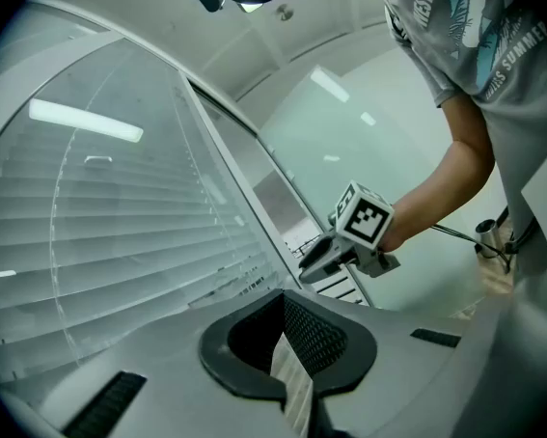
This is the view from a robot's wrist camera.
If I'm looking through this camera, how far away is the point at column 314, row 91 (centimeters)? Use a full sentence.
The camera sees the point at column 314, row 91 at a depth of 111.7 centimeters.
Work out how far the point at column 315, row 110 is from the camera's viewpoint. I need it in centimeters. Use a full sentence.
The range from the camera to the point at column 315, row 110 is 115.7 centimeters.
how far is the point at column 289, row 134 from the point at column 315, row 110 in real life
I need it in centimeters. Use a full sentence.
As the crow flies, the point at column 315, row 110 to the point at column 289, row 134 is 34.8 centimeters.
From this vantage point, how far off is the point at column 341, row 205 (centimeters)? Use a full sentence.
Seen from the camera, the point at column 341, row 205 lies at a depth of 22.9 centimeters.
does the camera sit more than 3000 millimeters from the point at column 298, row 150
Nope.
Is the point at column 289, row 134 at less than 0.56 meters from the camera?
Nope.
